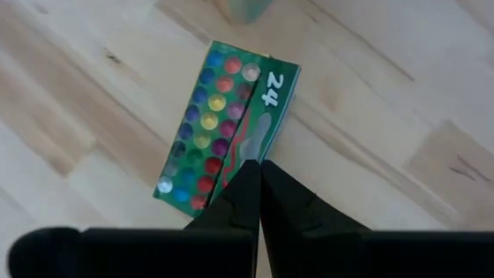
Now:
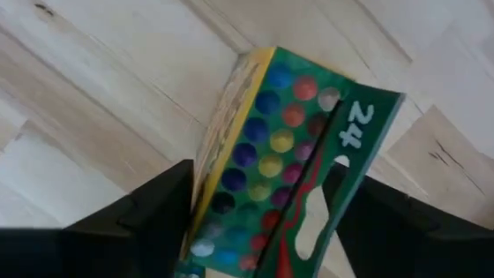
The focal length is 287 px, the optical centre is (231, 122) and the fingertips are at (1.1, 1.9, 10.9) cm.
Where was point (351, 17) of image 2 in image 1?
[350, 47]
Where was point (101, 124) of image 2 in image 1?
[148, 144]
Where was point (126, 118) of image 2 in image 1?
[167, 138]
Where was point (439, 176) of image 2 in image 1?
[465, 190]
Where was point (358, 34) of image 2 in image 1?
[358, 61]
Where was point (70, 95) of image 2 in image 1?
[126, 120]
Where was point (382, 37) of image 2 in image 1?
[381, 61]
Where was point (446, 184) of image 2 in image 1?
[476, 198]
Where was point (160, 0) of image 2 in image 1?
[193, 47]
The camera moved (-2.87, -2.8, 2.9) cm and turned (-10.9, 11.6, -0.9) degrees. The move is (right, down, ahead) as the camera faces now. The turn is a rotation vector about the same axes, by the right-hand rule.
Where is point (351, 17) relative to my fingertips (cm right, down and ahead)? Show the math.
Match in image 1: (350, 47)
Lens distortion: small
Corrected for the turn = (350, 47) rotated by (10.9, -11.6, 0.9) degrees = (293, -7)
Parallax in x = 293 − 351 = -58 px
Pixels from centre = 293 − 231 = 62 px
Depth = (focal length × move right − pixels from centre × move ahead) / parallax = (287 × (-2.87) − 62 × 2.9) / (-58) = (-823.69 − 179.8) / (-58) = -1003.49 / (-58) = 17.3 cm
Right of the camera = (x − centre x) × depth / focal length = (351 − 231) × 17.3 / 287 = 7.2 cm
Down from the camera = (y − centre y) × depth / focal length = (17 − 122) × 17.3 / 287 = -6.3 cm
Offset = (right, down, depth) − fingertips = (7.2, -6.3, 17.3) − (1.1, 1.9, 10.9) = (6.1, -8.2, 6.4) cm
Between the fingers? no
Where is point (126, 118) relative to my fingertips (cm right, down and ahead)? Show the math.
Match in image 1: (167, 138)
Lens distortion: small
Corrected for the turn = (167, 138) rotated by (10.9, -11.6, 0.9) degrees = (101, 81)
Parallax in y = 81 − 118 = -37 px
Pixels from centre = 81 − 122 = -41 px
Depth = (focal length × move down − pixels from centre × move ahead) / parallax = (287 × (-2.8) − (-41) × 2.9) / (-37) = (-803.6 − (-118.9)) / (-37) = -684.7 / (-37) = 18.5 cm
Right of the camera = (x − centre x) × depth / focal length = (126 − 231) × 18.5 / 287 = -6.8 cm
Down from the camera = (y − centre y) × depth / focal length = (118 − 122) × 18.5 / 287 = -0.3 cm
Offset = (right, down, depth) − fingertips = (-6.8, -0.3, 18.5) − (1.1, 1.9, 10.9) = (-7.9, -2.2, 7.6) cm
Between the fingers? no
